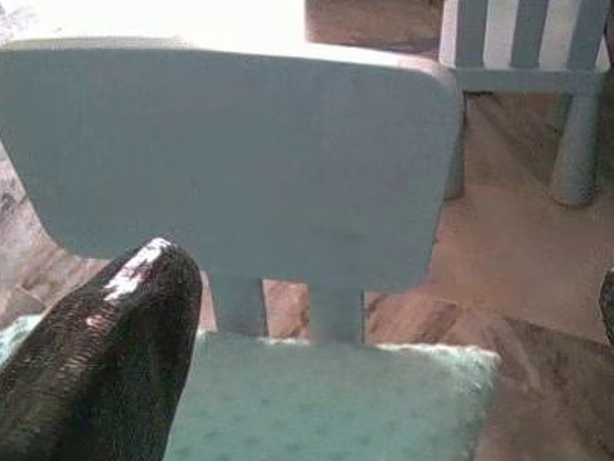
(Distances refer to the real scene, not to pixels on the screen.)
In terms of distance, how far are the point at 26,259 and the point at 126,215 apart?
0.847 metres

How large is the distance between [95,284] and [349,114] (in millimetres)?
363

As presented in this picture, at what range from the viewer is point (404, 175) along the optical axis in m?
0.441

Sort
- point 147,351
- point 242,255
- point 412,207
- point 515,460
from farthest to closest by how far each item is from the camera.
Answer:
point 515,460 > point 242,255 > point 412,207 > point 147,351

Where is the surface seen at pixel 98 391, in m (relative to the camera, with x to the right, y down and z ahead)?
(-0.022, 0.017, 0.068)

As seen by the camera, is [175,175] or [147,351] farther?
[175,175]

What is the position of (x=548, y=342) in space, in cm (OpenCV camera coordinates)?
(39.9, 18.6, 98.3)

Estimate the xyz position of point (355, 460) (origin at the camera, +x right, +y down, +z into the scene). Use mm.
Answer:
(32, 147, 390)

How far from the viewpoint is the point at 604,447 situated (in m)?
0.851

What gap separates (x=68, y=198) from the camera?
21.50 inches

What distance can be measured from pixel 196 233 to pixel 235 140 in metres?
0.101

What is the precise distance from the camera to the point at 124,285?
8.1 centimetres

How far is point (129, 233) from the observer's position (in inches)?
21.64

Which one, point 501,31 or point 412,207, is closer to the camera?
point 412,207

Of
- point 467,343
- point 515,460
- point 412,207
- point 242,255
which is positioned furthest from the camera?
point 467,343

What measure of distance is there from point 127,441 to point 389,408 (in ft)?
1.202

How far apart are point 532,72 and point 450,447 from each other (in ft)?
2.640

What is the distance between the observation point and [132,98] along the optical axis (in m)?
0.471

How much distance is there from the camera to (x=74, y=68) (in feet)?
1.546

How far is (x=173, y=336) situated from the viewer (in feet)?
0.298

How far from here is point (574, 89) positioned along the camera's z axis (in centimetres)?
103.4

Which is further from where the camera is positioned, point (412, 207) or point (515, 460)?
point (515, 460)

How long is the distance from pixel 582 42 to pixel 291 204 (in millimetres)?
728
